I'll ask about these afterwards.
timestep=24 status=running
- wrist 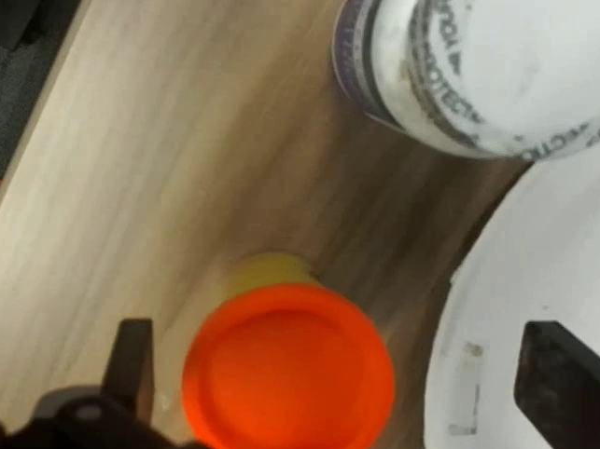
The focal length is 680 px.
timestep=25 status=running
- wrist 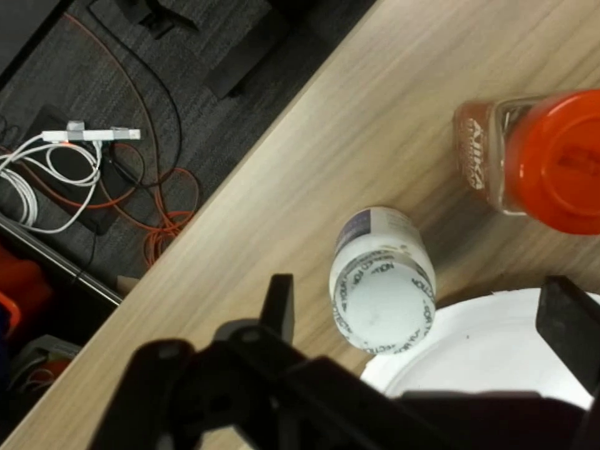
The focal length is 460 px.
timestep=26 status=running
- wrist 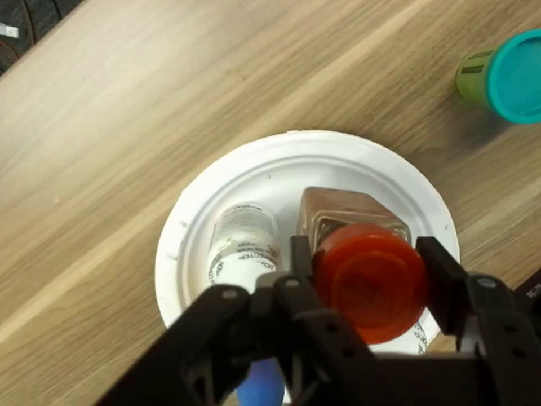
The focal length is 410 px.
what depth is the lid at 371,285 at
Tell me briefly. Approximately 147 mm.
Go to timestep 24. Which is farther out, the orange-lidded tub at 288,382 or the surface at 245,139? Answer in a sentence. The farther one is the surface at 245,139.
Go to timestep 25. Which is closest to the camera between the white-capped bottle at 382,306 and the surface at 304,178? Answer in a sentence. The white-capped bottle at 382,306 is in front.
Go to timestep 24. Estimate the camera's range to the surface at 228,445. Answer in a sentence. I'd estimate 166 mm.
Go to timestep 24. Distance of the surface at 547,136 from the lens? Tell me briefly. Somewhere near 123 mm.
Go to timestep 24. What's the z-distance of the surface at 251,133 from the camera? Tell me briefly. 201 mm from the camera.
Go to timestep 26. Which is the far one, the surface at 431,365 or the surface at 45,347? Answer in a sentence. The surface at 45,347, it's more distant.
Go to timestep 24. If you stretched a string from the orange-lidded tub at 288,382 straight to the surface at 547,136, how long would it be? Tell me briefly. Somewhere around 81 mm.
